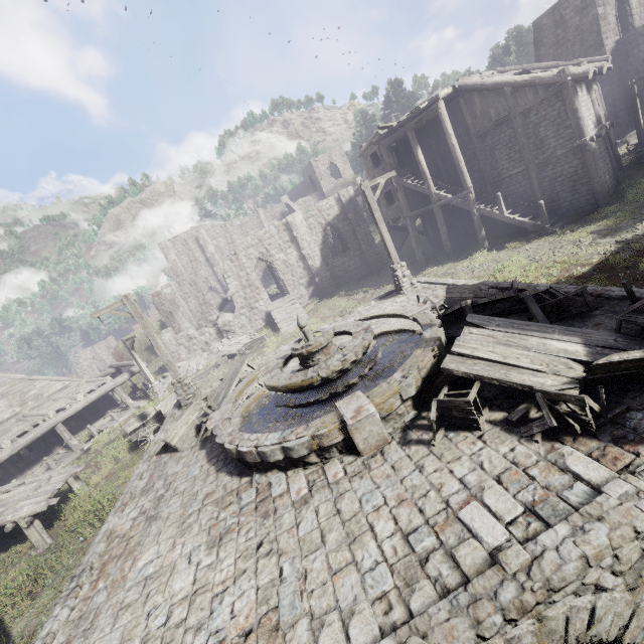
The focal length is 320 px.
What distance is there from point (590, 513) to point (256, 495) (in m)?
4.87

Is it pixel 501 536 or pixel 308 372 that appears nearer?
pixel 501 536

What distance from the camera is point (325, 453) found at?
18.8 ft

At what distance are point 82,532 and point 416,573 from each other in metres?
11.4

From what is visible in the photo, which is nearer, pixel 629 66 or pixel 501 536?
pixel 501 536

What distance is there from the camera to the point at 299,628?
138 inches

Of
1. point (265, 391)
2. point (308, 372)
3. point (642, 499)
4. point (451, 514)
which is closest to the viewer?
point (642, 499)

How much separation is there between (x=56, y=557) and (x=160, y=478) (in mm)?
5121

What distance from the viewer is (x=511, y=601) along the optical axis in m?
2.84

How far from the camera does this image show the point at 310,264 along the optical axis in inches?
1101

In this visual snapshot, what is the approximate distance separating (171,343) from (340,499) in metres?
25.3

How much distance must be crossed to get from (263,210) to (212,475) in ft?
173

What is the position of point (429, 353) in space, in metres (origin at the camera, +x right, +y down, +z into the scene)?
(2.11, 0.62, 6.33)

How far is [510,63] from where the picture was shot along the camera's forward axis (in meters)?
59.6

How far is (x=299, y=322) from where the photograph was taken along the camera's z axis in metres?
8.07

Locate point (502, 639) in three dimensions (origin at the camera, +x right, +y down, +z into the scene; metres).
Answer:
(1.61, 2.83, 2.87)

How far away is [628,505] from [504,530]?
1.15m

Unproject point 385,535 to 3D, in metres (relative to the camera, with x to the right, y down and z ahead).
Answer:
(0.80, 2.68, 4.04)

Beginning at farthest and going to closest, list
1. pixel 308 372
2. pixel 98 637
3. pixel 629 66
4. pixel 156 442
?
pixel 629 66 → pixel 156 442 → pixel 308 372 → pixel 98 637

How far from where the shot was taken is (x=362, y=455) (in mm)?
5539

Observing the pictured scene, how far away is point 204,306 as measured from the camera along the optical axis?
3669 centimetres

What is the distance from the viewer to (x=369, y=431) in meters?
5.49

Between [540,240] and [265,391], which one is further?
[540,240]
